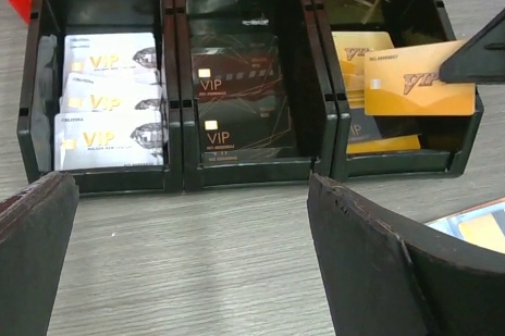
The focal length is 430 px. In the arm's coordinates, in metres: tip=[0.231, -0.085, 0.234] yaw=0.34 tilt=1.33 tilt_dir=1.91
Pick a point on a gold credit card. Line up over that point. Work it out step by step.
Gold credit card: at (403, 85)
Going straight down, the gripper lands at: (182, 273)
Error right in the image: about 0.171 m
Error up in the image: about 0.132 m
Image right, in the arm's axes = (cos(yaw), sin(yaw)) = (cos(0.34), sin(0.34)) = (0.943, 0.333)
Image up, in the arm's axes = (-sin(yaw), cos(yaw)) = (-0.333, 0.943)
Move = error right * image right + error up * image up = 0.171 * (0.943, 0.333) + 0.132 * (-0.333, 0.943) = (0.117, 0.181) m
New position = tip + move = (0.231, -0.085) + (0.117, 0.181) = (0.348, 0.096) m
Distance to move = sqrt(0.117^2 + 0.181^2) = 0.216 m
Lined up before moving (within 0.02 m)? 0.216 >= 0.02, so no
